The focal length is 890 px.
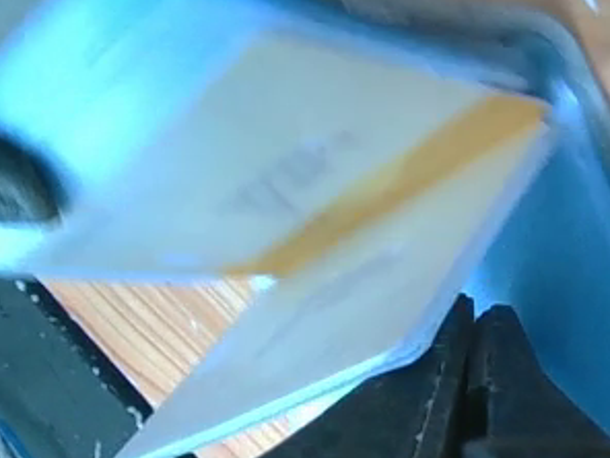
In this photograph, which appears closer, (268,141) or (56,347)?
(268,141)

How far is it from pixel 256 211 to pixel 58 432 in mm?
197

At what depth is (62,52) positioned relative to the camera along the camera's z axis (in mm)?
118

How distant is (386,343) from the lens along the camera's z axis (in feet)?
0.401

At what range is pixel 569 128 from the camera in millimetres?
133

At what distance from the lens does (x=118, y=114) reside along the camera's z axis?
0.124 meters

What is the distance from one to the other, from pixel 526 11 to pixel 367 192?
39 millimetres

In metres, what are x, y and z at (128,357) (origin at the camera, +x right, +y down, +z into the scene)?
(-0.048, 0.036, 0.269)

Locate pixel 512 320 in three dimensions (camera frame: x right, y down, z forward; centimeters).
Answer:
(3.0, 1.4, 12.8)

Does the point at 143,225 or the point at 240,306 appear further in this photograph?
the point at 240,306

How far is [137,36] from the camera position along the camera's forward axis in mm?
112

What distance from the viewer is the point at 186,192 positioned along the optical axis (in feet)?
0.455

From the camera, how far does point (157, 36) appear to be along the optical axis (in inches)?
4.38

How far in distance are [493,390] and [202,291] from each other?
140mm

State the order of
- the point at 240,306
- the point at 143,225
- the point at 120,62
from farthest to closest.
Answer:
the point at 240,306, the point at 143,225, the point at 120,62

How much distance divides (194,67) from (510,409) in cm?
5.7

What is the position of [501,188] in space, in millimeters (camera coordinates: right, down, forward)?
(30, -6, 133)

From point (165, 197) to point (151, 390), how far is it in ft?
0.445

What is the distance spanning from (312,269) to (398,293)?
3.0cm

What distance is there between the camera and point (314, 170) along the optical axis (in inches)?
5.39

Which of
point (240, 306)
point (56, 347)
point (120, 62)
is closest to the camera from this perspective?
point (120, 62)

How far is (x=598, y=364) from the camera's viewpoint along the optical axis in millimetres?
136

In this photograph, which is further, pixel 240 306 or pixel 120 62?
pixel 240 306
